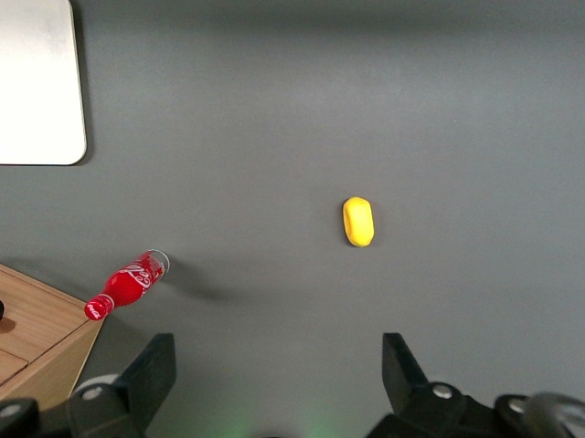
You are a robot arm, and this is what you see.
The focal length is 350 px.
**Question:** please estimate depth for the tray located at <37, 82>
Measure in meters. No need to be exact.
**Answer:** 0.55 m

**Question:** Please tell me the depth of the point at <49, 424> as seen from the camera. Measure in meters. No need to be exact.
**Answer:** 0.09 m

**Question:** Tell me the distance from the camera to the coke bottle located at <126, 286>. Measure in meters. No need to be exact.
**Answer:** 0.49 m

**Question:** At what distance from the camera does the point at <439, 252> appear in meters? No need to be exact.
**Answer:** 0.61 m

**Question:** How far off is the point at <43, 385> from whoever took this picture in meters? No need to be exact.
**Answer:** 0.50 m

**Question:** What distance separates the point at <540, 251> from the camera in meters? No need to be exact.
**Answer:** 0.62 m

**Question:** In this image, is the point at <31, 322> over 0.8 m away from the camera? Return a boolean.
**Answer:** False

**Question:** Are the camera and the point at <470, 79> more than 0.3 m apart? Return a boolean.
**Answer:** True

